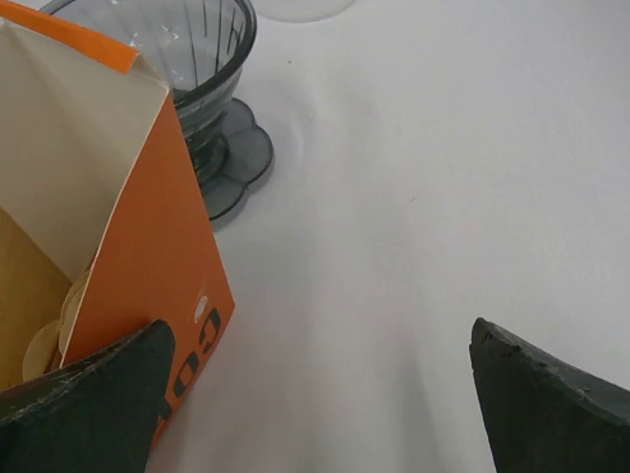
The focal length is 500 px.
What's the depth to the open orange box at (143, 249)?
129 mm
How far away from the viewer does the surface at (288, 63) sit?
333 mm
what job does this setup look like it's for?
probably pour-over coffee prep
Does the smoky-grey ribbed dripper at (169, 19) or the surface at (220, 426) sit farther from the camera?
the smoky-grey ribbed dripper at (169, 19)
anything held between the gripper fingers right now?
no, nothing between them
Between the surface at (245, 316) and the open orange box at (143, 249), what's the distance?
107 mm
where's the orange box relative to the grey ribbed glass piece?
The orange box stands next to the grey ribbed glass piece on the white surface, partly blocking it from view.
